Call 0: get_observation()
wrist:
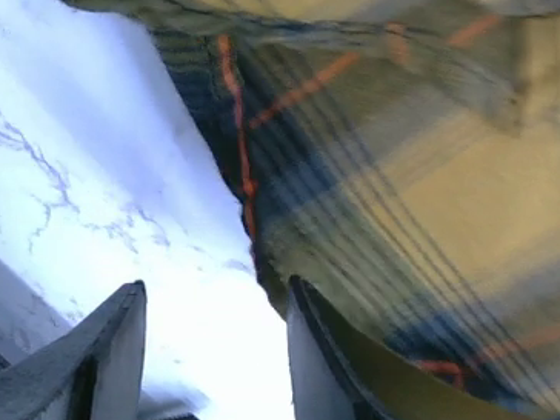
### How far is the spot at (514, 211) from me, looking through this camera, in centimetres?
15.1 cm

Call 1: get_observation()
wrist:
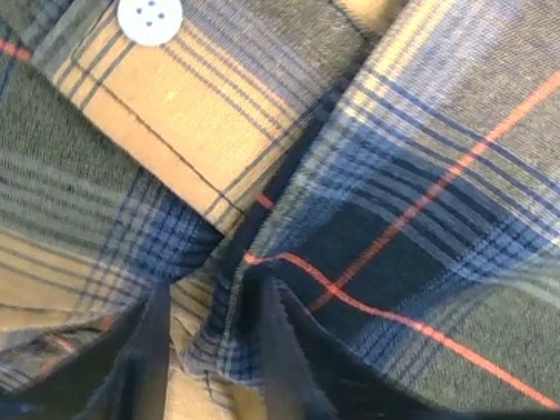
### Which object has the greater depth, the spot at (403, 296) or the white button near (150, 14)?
the spot at (403, 296)

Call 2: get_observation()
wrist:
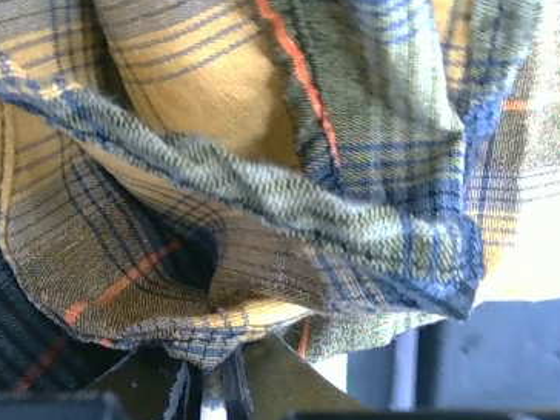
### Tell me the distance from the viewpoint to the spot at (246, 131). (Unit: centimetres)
9.5 cm

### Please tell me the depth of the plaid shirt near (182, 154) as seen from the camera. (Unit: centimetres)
8.3 cm

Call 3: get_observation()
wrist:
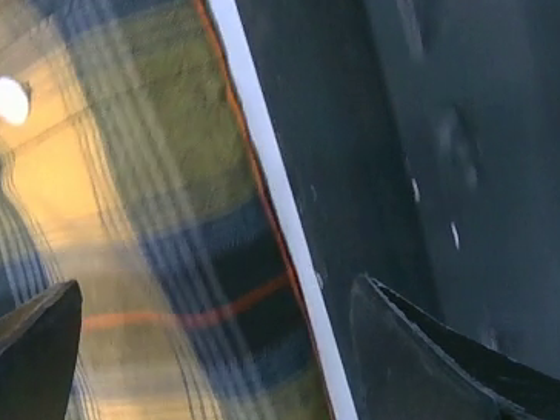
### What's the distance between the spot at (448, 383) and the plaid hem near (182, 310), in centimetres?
9.4 cm

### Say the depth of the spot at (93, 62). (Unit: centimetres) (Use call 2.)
9.3 cm

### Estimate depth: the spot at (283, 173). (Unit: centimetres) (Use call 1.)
13.3 cm

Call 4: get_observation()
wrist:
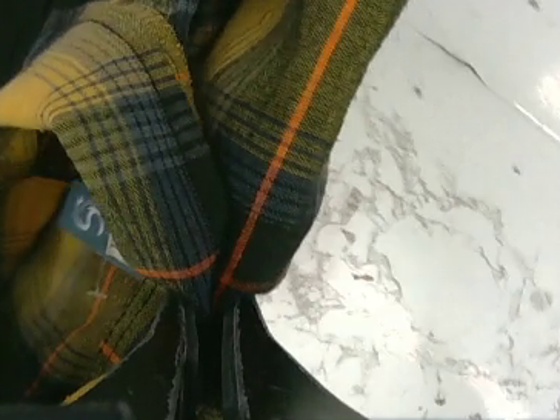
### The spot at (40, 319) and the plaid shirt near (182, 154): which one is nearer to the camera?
the plaid shirt near (182, 154)

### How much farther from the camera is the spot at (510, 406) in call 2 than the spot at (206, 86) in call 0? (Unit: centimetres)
11.0 cm

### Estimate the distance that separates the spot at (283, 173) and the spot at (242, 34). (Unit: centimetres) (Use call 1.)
3.1 cm

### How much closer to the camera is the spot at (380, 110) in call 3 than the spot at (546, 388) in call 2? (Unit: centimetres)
8.9 cm

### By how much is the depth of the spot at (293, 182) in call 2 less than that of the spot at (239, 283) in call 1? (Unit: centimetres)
5.8 cm

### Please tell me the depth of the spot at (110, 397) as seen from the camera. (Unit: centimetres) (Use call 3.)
18.4 cm

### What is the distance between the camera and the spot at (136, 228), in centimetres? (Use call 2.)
10.7 cm

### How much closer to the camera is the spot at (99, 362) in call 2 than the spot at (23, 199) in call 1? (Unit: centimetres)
2.1 cm

